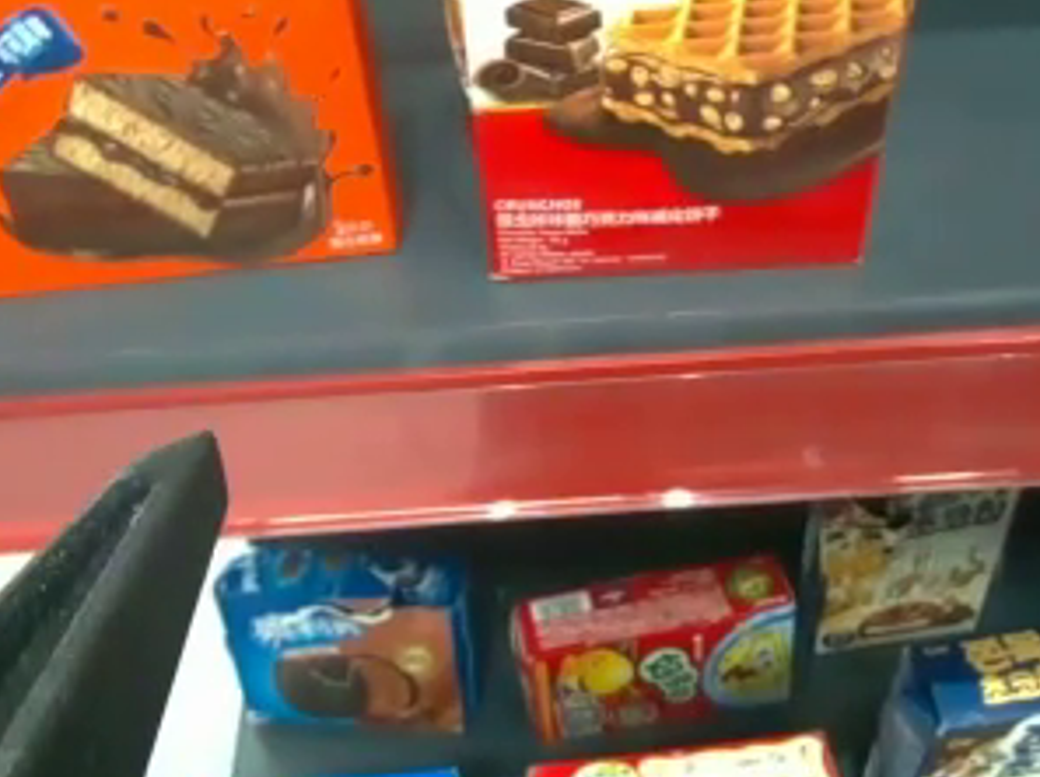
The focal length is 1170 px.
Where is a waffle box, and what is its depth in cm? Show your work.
Pixel: (674, 29)
Opposite edges: (463, 91), (894, 91)
Apparent size = 894 - 463 = 431 px
True size ~ 9.7 cm
Distance = focal length * true size / apparent size = 1170 * 9.7 / 431 = 26.3 cm
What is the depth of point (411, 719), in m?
0.638
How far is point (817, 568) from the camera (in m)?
0.618
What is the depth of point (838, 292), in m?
0.291
